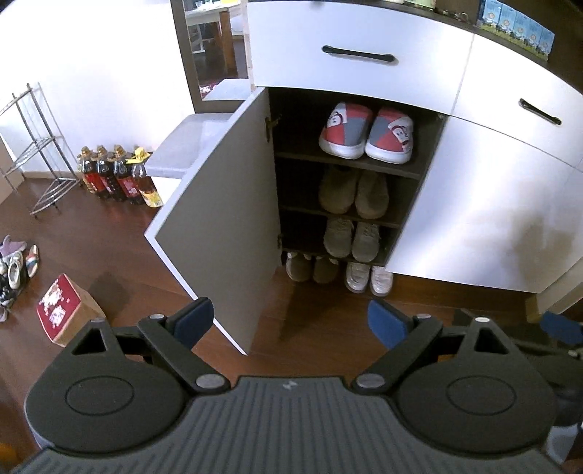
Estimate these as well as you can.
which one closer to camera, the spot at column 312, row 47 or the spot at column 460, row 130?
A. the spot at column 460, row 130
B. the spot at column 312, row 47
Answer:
B.
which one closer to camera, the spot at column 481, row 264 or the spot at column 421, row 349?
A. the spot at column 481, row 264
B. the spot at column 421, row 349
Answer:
B.
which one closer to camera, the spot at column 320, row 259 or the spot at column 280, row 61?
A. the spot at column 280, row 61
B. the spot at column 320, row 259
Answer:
A.
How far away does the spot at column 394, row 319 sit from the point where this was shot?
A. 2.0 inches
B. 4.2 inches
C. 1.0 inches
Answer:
B.
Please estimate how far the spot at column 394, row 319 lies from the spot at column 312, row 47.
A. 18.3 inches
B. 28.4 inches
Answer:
A.
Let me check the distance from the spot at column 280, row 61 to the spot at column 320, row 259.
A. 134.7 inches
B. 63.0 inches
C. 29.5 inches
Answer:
C.
